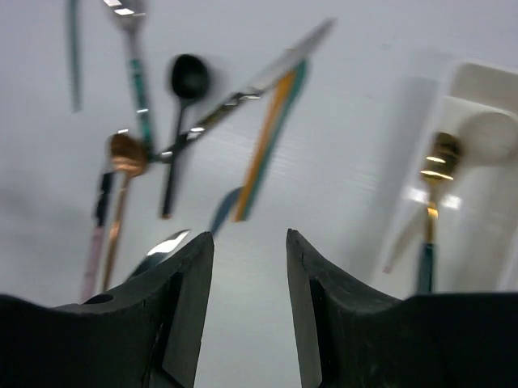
Query: Suppose an object were set at the exact midpoint of the teal handle near (425,272) and the teal-patterned handle near (142,105). Would it show up left of the teal handle near (425,272) in the image?
Result: yes
Query: As the wrist camera sees it, which direction, left or right, brings the gripper toward contact with the teal-patterned handle near (142,105)?
Result: left
Query: Cropping in from just one edge, from which edge, bottom or top, would the teal-patterned handle near (142,105) survive longer than the teal handle near (425,272)?
Result: bottom
